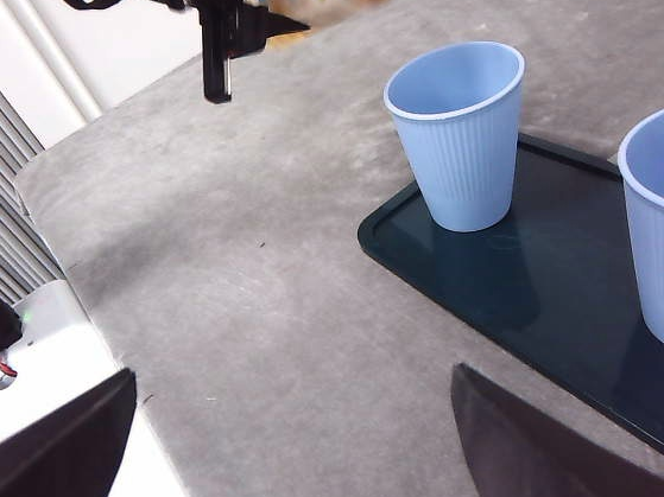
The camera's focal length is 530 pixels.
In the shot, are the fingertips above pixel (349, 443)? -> yes
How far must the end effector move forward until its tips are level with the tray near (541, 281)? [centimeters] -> about 20.0 centimeters
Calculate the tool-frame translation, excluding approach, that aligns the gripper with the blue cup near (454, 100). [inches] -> 4.3 inches right, 1.5 inches up
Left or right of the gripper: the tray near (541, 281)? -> right
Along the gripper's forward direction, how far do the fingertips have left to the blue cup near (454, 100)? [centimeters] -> about 27.6 centimeters
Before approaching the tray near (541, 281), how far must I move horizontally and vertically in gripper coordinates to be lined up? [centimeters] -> 15.3 centimeters right, 6.3 centimeters down
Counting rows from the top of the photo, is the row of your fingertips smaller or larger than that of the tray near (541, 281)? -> larger
